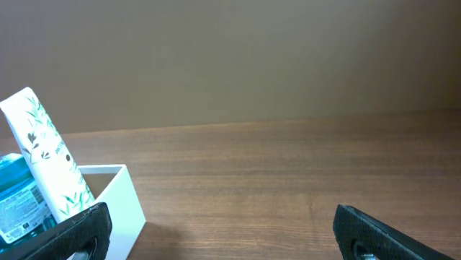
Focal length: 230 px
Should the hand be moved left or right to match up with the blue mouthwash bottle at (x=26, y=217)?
Left.

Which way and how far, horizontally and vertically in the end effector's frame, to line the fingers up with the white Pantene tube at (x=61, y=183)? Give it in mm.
Left: 191 mm; down: 95 mm.

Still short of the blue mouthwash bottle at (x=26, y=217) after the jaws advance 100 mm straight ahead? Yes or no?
Yes.

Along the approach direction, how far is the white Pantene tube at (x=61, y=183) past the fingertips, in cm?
14.1 cm.

